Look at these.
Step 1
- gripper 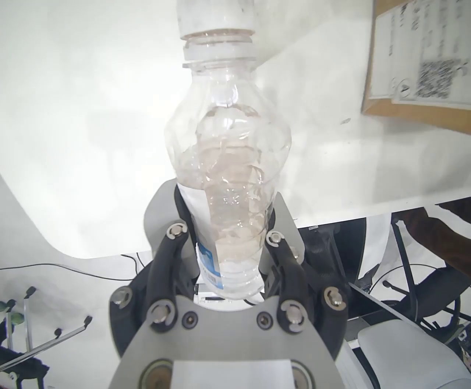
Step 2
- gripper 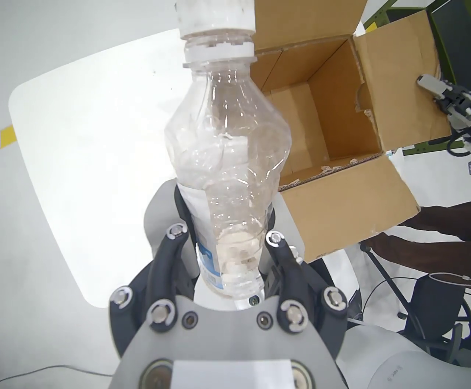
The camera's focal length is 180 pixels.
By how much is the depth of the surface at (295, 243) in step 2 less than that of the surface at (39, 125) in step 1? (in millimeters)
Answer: 73mm.
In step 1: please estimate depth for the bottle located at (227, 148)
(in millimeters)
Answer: 79mm.
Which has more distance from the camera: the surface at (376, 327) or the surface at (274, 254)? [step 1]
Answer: The surface at (376, 327).
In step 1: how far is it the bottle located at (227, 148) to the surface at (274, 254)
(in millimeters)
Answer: 55mm.
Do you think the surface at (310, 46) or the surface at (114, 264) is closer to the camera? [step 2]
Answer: The surface at (310, 46).
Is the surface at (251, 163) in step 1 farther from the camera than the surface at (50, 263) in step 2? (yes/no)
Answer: No.
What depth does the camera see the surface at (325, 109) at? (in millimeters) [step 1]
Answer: 189mm.
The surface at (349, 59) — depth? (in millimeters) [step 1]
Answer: 167mm.
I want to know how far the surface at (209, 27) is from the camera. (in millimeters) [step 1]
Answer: 65mm.
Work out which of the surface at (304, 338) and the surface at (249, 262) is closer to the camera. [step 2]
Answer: The surface at (304, 338).
